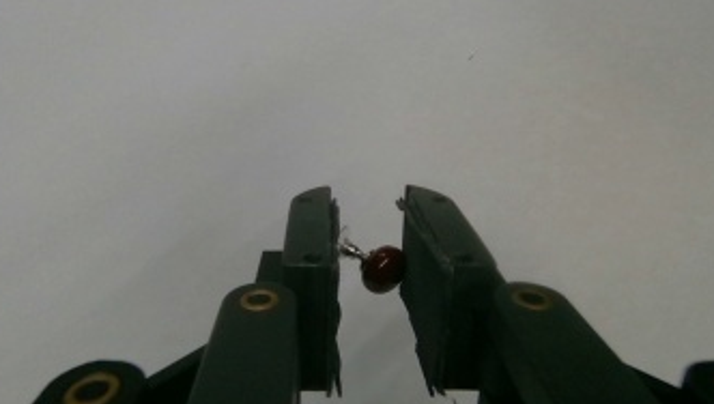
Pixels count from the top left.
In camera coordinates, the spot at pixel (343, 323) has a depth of 0.145 m.
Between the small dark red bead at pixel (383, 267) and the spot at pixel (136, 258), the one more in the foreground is the small dark red bead at pixel (383, 267).
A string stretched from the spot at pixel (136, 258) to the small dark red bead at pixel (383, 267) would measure 0.100 m.
